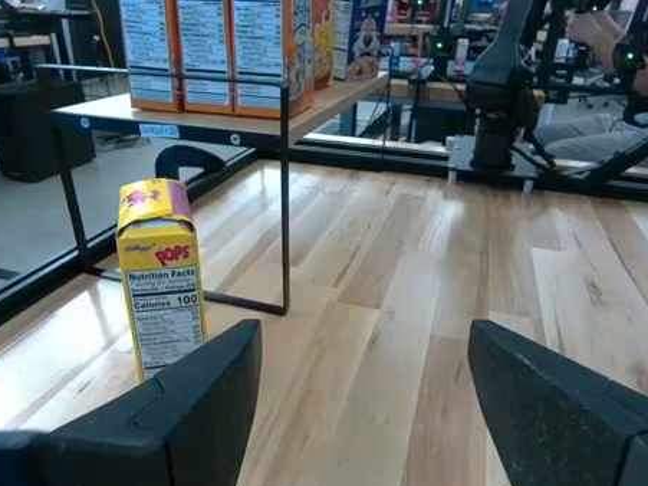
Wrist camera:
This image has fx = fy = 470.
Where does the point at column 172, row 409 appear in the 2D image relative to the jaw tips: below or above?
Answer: Below.
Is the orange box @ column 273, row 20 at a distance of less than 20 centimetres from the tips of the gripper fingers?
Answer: No.
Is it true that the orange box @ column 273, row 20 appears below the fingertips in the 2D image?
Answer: No.
